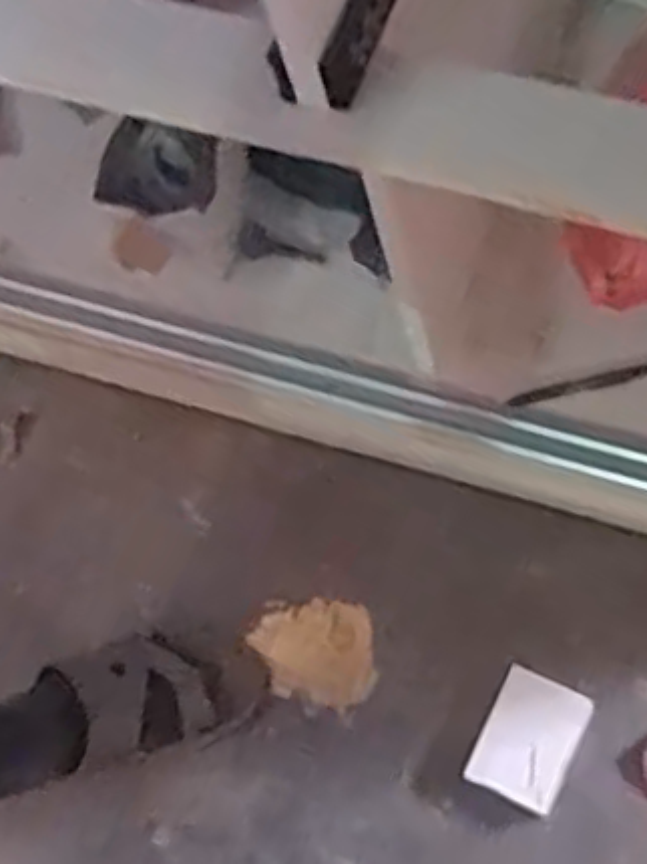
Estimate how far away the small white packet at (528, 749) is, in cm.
102.2
